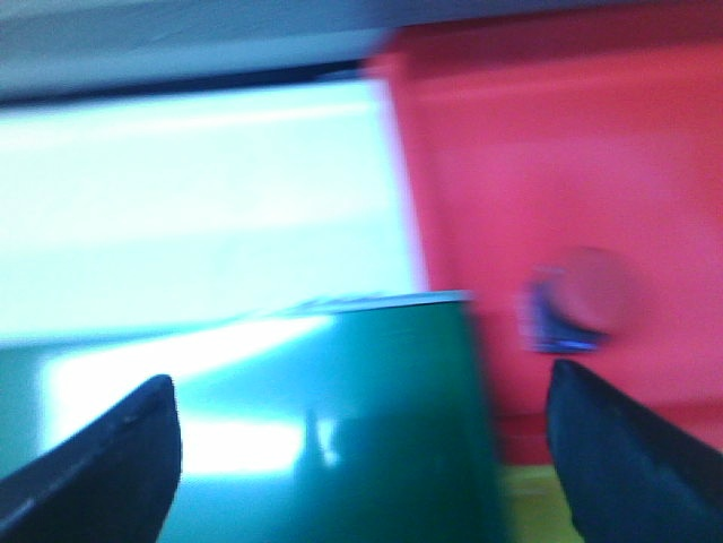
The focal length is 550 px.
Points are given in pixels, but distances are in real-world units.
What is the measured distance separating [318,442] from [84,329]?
0.559 ft

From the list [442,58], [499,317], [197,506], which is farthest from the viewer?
[442,58]

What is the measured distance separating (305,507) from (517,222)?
0.658 feet

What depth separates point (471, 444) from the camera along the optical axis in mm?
232

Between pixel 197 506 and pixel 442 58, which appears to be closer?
pixel 197 506

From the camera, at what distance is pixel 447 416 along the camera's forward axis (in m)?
0.235

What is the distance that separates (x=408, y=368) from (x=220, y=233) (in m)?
0.159

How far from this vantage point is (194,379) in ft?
0.791

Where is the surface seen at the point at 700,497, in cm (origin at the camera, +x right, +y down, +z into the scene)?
(4.1, 2.9, 6.7)

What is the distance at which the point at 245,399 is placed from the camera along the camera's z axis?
0.782ft

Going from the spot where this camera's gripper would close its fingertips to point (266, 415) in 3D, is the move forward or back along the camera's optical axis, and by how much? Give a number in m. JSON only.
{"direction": "forward", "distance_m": 0.119}

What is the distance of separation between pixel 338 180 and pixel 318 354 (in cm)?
14.0

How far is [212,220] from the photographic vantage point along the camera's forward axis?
1.122 ft

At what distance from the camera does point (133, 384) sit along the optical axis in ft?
0.789

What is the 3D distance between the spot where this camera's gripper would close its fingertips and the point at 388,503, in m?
0.127

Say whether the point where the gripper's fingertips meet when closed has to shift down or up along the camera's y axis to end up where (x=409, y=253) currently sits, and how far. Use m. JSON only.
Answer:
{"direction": "up", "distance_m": 0.035}

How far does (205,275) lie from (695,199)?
0.295 meters

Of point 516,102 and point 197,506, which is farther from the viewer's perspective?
point 516,102

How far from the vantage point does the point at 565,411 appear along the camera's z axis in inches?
4.18

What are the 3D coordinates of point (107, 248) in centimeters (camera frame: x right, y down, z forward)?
(-15.6, -0.7, 33.7)

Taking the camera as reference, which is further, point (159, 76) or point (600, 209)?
point (159, 76)

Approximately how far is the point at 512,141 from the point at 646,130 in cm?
8.3

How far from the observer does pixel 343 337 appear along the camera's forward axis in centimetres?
24.5

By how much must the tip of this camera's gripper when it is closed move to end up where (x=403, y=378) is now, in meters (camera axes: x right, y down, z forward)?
(0.016, 0.020, 0.123)

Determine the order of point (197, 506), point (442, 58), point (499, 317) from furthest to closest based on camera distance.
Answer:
1. point (442, 58)
2. point (499, 317)
3. point (197, 506)

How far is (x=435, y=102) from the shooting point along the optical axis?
360mm

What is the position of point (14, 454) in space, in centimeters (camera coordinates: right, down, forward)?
(-14.6, 8.1, 23.1)
